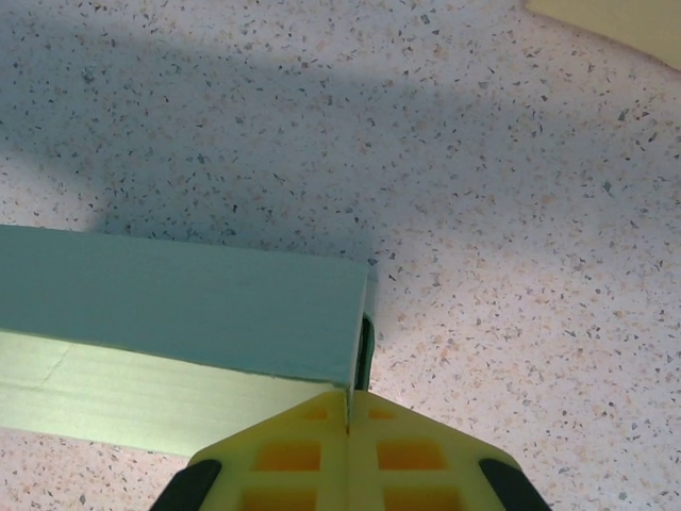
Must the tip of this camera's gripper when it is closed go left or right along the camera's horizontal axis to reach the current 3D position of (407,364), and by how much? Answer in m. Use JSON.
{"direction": "right", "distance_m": 0.030}

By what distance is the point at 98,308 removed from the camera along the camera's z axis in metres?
0.109

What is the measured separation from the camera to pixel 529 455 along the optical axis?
19.6 cm

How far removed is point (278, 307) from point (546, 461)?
0.163m

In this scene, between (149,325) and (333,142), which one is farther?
(333,142)

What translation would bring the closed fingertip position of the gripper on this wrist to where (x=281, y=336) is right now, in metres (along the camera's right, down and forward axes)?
(-0.016, -0.016, 0.008)

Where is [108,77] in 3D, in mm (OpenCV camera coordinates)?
(-117, -91, 206)

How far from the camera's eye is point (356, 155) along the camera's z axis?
0.643 ft

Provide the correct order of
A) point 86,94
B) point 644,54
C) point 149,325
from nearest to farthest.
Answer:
point 149,325
point 644,54
point 86,94

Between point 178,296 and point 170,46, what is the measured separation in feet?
0.487

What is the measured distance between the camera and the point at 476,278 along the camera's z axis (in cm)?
19.4

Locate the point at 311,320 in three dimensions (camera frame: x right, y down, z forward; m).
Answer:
(-0.008, 0.016, 0.108)

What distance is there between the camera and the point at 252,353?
94mm

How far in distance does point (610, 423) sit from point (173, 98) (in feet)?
0.850

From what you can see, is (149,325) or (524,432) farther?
(524,432)

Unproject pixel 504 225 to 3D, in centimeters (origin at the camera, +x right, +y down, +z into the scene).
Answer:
(7.5, -1.6, 19.1)

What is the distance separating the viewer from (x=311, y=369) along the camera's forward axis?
0.089 m

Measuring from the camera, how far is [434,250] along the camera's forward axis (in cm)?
19.5

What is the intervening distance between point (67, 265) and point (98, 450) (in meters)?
0.139

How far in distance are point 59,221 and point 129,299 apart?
0.448 ft

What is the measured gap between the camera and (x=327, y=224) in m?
0.199

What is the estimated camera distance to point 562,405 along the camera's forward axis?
0.634 ft

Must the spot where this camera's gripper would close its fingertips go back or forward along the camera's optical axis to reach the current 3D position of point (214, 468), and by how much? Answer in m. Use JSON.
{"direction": "back", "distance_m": 0.032}

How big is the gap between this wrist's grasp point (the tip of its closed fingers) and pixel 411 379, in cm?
11.4

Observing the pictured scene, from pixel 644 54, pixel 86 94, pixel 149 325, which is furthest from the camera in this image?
pixel 86 94

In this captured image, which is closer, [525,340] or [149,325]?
[149,325]

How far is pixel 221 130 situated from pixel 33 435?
19.2cm
